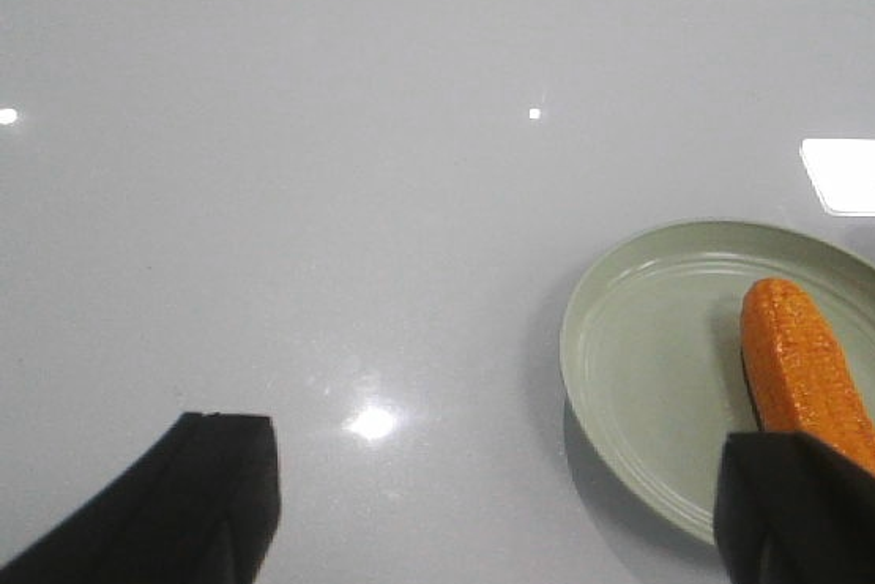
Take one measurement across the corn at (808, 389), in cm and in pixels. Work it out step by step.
True size ≈ 4.2 cm
Opposite edges: (757, 412), (848, 373)
Apparent size = sqrt((848 - 757)^2 + (412 - 373)^2) = 99 px
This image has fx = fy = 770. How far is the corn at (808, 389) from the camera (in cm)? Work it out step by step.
Depth = focal length * true size / apparent size = 770 * 4.2 / 99 = 32.7 cm
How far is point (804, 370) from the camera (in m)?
0.343
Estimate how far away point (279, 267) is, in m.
0.422
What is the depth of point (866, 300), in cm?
41.1
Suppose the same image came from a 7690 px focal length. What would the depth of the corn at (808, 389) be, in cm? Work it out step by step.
Depth = focal length * true size / apparent size = 7690 * 4.2 / 99 = 326.2 cm
